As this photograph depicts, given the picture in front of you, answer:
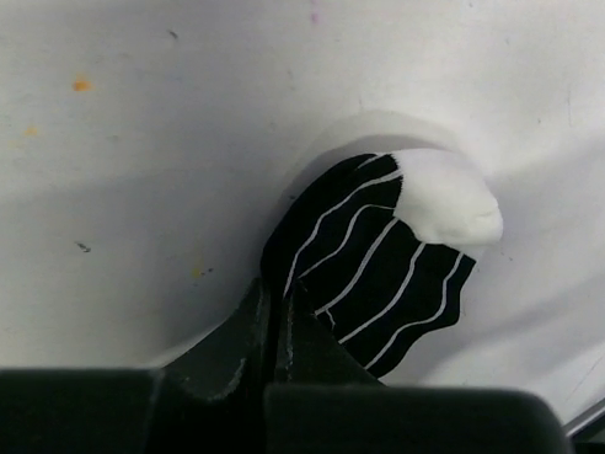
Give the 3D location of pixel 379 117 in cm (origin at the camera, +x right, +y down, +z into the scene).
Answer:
(2.3, -3.3, 14.6)

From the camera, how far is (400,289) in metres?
0.169

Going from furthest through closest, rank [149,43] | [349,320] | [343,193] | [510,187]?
[510,187], [349,320], [343,193], [149,43]

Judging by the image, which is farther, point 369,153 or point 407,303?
point 407,303

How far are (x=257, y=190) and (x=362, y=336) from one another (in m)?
0.069

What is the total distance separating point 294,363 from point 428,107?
0.104 metres

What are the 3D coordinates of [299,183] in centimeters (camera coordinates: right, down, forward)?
(-0.1, -1.3, 14.2)

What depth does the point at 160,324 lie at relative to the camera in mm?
138

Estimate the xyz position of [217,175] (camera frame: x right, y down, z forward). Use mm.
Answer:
(-22, -13, 126)

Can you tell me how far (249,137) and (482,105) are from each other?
0.090 meters

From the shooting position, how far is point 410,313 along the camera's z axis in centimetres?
17.4

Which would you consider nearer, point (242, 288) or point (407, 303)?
point (242, 288)

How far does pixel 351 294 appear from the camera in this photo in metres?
0.161

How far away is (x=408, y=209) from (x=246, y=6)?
7.7 cm

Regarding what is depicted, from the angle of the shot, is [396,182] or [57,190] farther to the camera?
[396,182]

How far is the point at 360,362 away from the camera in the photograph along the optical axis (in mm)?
174

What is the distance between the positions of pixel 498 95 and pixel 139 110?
124mm

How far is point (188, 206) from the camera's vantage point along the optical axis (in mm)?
126

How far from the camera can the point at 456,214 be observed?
0.496 feet

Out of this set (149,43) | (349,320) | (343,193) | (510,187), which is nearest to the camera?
(149,43)

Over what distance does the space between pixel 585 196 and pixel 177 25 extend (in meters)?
0.217

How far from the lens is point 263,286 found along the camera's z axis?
13.4 centimetres

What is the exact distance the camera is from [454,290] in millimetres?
182
